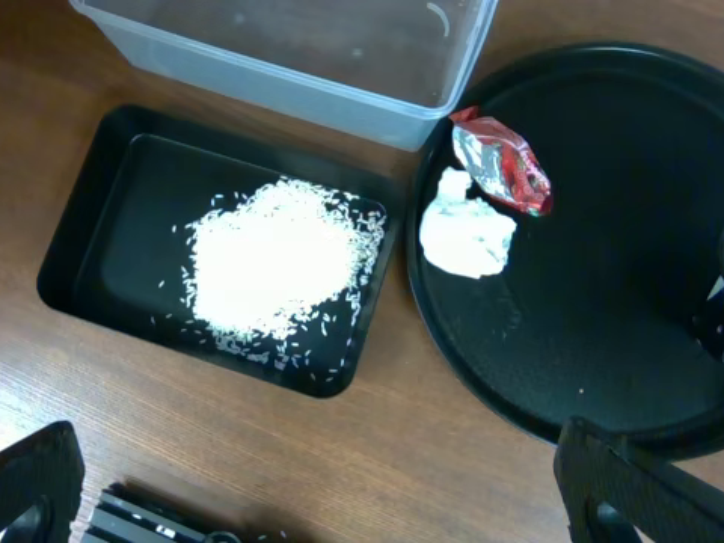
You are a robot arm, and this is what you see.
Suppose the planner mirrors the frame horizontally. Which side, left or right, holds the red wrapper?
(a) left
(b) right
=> a
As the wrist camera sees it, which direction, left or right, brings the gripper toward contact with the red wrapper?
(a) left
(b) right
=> b
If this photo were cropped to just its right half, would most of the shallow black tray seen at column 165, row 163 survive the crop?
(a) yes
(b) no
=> b
